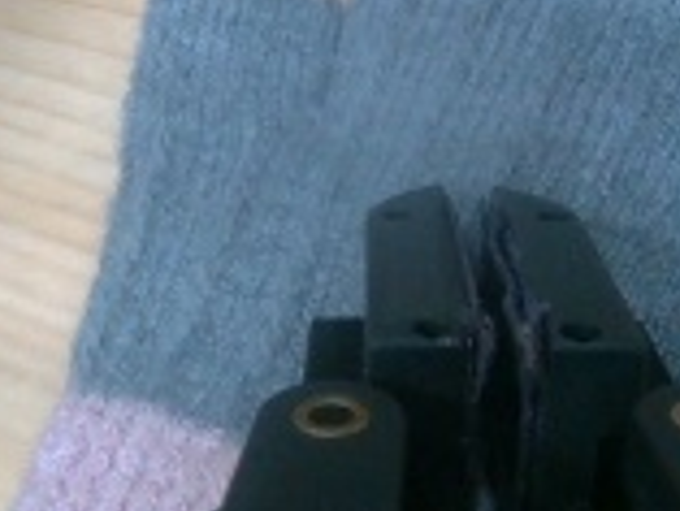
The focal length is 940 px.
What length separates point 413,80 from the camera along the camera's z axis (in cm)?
10.8

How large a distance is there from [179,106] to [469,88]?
0.04 metres

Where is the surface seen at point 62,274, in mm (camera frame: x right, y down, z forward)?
(-48, 3, 165)

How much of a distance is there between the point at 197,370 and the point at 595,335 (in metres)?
0.05

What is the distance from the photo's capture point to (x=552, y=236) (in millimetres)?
84

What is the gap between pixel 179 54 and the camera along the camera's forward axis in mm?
119

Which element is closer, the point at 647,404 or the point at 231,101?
the point at 647,404

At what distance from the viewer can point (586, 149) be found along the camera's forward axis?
10.0 centimetres

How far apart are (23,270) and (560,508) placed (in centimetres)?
12.2

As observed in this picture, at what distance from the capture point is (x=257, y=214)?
0.11m

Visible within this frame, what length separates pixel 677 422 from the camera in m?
0.07

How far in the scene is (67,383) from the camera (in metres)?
0.16

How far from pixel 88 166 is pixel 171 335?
0.240 feet

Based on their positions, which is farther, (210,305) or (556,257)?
(210,305)

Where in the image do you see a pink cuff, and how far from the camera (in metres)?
(127, 474), 0.138 metres

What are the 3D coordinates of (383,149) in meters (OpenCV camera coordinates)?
(0.005, -0.012, 0.107)

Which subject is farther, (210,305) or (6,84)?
(6,84)

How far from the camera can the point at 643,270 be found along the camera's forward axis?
9.8 cm
